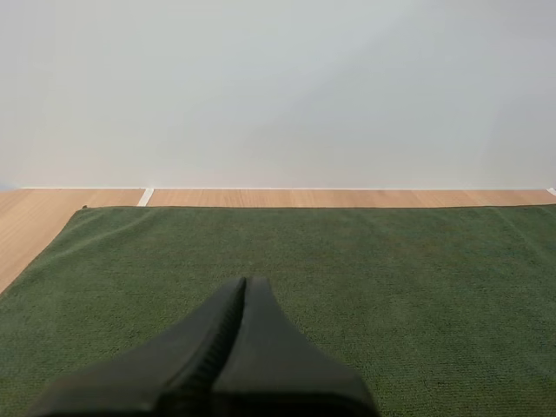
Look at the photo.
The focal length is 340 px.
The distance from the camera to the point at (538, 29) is 41 centimetres.
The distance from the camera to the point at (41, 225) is 40 centimetres.
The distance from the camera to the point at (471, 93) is 44 centimetres.
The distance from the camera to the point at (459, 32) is 40 centimetres.
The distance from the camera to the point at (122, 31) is 38 centimetres.
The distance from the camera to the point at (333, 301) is 30 centimetres.
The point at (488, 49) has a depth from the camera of 42 centimetres.
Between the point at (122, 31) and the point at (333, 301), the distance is 37 centimetres.
